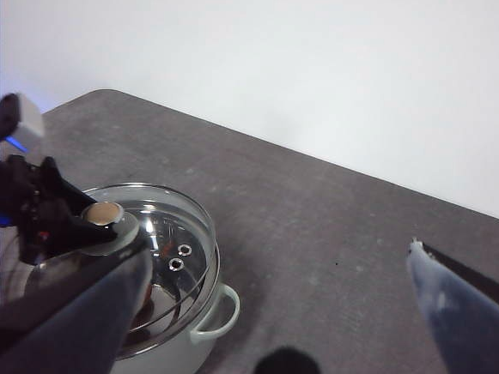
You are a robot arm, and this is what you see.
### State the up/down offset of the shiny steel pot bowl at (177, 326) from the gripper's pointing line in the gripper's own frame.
Shift 22.6cm down to line up.

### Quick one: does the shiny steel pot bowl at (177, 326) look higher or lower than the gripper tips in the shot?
The shiny steel pot bowl at (177, 326) is lower in the shot.

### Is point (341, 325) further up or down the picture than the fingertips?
Point (341, 325) is further down in the picture.

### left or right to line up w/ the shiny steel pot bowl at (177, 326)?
Left, I think.

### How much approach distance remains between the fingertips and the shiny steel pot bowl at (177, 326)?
20.9cm or so.

